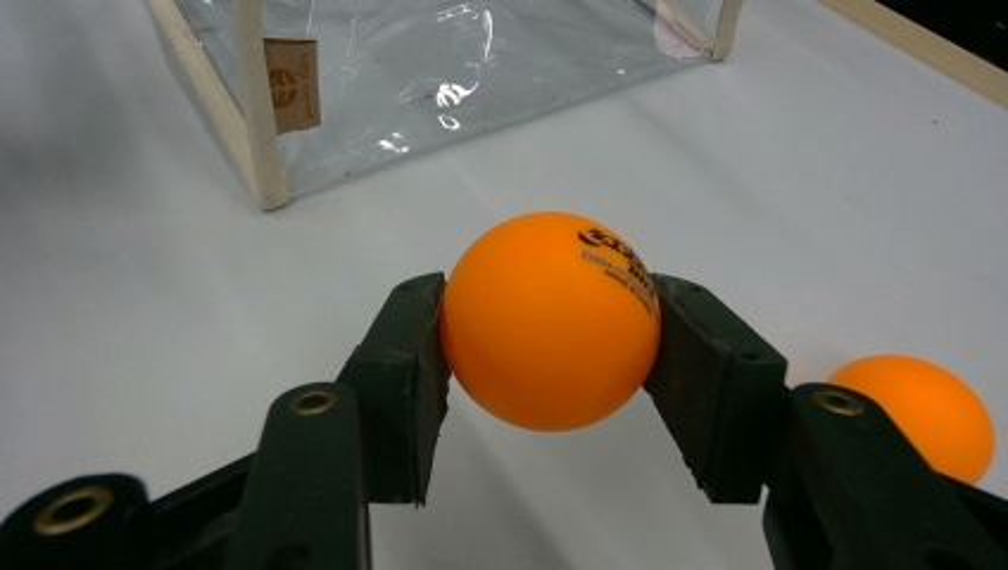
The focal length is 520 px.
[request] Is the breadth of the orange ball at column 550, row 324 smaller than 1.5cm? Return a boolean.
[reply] false
